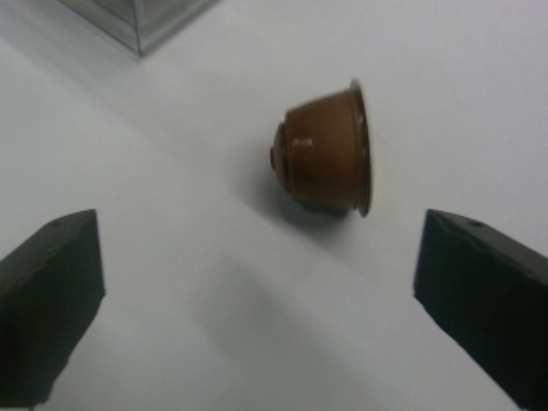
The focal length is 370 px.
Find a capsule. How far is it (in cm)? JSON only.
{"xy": [326, 153], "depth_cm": 13.5}
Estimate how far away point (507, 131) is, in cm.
19.5
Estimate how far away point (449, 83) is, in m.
0.20
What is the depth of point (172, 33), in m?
0.20
